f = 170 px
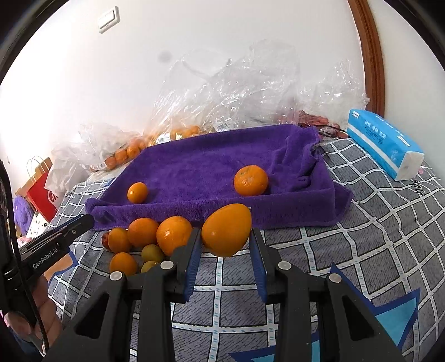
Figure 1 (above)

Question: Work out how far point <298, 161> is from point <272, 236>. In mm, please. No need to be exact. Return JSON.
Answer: {"result_mm": 129}

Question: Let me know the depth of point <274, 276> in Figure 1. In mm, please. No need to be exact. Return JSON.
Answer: {"result_mm": 71}

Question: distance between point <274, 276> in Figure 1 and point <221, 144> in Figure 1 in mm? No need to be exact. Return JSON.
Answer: {"result_mm": 297}

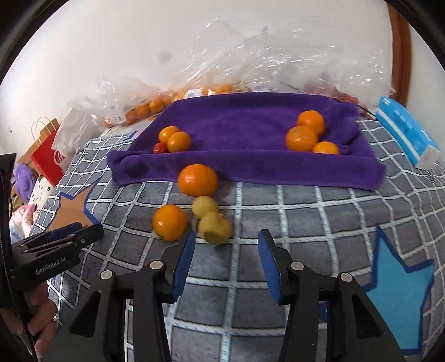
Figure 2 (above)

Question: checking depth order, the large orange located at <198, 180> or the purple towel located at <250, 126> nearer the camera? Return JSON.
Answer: {"result": "large orange"}

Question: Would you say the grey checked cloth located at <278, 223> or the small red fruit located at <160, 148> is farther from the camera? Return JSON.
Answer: {"result": "small red fruit"}

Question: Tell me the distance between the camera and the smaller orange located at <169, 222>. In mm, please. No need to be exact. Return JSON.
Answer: {"result_mm": 142}

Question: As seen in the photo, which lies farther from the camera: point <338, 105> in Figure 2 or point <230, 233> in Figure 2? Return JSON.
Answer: {"result": "point <338, 105> in Figure 2"}

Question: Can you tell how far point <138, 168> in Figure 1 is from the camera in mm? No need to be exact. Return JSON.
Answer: {"result_mm": 314}

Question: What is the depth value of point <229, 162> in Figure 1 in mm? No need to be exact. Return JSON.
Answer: {"result_mm": 285}

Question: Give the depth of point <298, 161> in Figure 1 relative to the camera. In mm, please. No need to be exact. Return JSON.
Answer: {"result_mm": 235}

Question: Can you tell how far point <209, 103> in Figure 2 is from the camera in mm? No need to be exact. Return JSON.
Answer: {"result_mm": 318}

